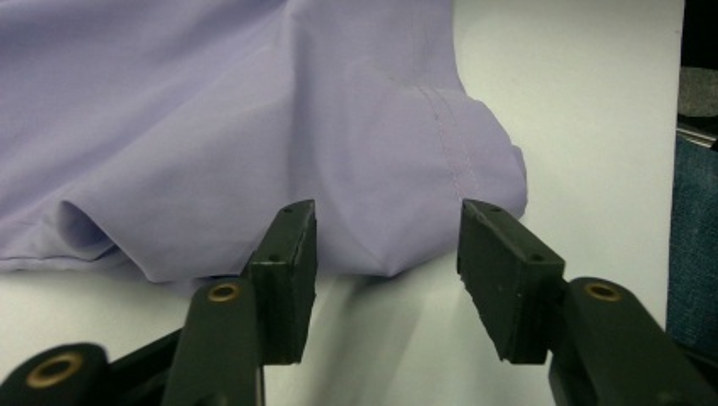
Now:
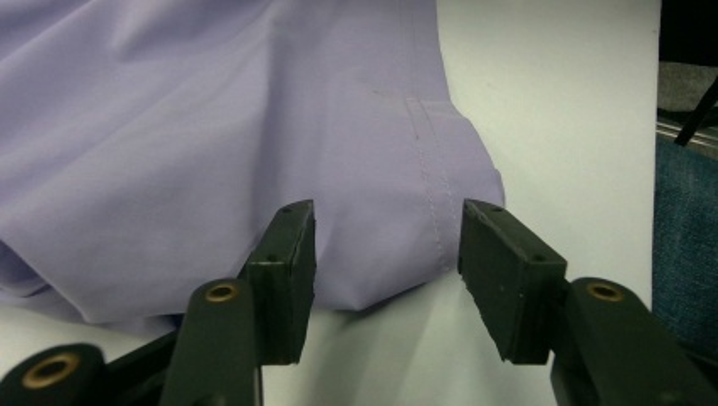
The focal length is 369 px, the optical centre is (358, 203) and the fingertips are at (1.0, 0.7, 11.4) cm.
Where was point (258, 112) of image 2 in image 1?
[287, 96]
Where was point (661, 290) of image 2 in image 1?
[677, 281]
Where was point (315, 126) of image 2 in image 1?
[342, 111]
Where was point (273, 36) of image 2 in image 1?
[295, 28]
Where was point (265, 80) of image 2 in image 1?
[291, 67]
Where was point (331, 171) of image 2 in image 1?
[359, 154]
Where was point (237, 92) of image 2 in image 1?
[270, 77]
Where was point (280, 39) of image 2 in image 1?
[301, 30]
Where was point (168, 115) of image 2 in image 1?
[209, 98]
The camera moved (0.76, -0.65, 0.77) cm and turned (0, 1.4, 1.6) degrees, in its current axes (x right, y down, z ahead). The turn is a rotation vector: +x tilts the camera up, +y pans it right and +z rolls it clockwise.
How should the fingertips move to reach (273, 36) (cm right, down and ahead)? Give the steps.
In image 1: (295, 28)
Lens distortion: small
Corrected for the turn = (295, 28) rotated by (0, -1.4, -1.6) degrees = (281, 29)
Shift in x = 281 − 273 = 8 px, too small to triangulate
Depth ≈ 16.6 cm
Right of the camera = (x − centre x) × depth / focal length = (273 − 358) × 16.6 / 369 = -3.8 cm
Down from the camera = (y − centre y) × depth / focal length = (36 − 203) × 16.6 / 369 = -7.5 cm
From the fingertips = (right, down, depth) − fingertips = (-3.8, -7.5, 16.6) − (1.0, 0.7, 11.4) = (-4.8, -8.2, 5.2) cm
Is that point where the fingertips would close? no
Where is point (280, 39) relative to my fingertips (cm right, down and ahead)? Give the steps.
In image 1: (301, 30)
Lens distortion: small
Corrected for the turn = (301, 30) rotated by (0, -1.4, -1.6) degrees = (287, 31)
Shift in y = 31 − 39 = -8 px, too small to triangulate
Depth ≈ 16.7 cm
Right of the camera = (x − centre x) × depth / focal length = (280 − 358) × 16.7 / 369 = -3.5 cm
Down from the camera = (y − centre y) × depth / focal length = (39 − 203) × 16.7 / 369 = -7.4 cm
From the fingertips = (right, down, depth) − fingertips = (-3.5, -7.4, 16.7) − (1.0, 0.7, 11.4) = (-4.5, -8.1, 5.3) cm
Is that point where the fingertips would close? no
